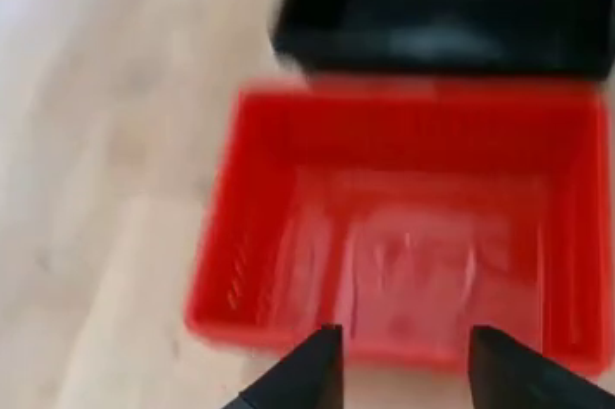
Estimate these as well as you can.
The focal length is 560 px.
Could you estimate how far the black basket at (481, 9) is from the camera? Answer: The black basket at (481, 9) lies at roughly 33.0 centimeters from the camera.
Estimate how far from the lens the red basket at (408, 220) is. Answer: From where the picture was taken, the red basket at (408, 220) is about 27.9 centimeters away.
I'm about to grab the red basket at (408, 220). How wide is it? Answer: The width across the red basket at (408, 220) works out to 15.3 centimeters.
